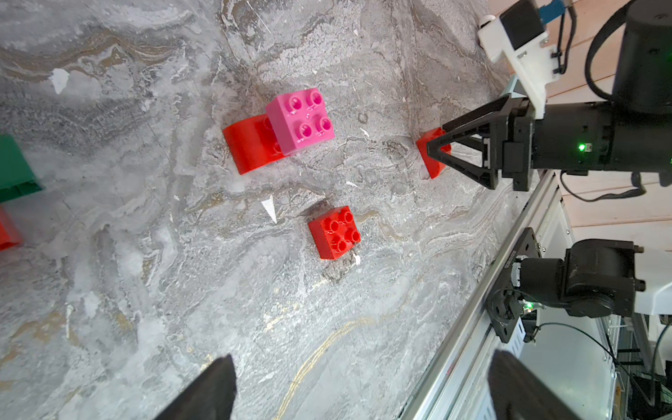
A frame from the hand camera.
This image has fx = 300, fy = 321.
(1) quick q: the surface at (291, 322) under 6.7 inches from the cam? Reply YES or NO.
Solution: NO
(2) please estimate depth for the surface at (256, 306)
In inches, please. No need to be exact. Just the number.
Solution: 9
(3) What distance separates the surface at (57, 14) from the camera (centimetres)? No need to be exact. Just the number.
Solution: 17
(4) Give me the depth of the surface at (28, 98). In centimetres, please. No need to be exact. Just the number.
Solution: 16
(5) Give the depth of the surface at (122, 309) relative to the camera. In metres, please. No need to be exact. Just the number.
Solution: 0.18
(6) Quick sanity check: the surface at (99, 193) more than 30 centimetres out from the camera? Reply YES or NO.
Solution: NO
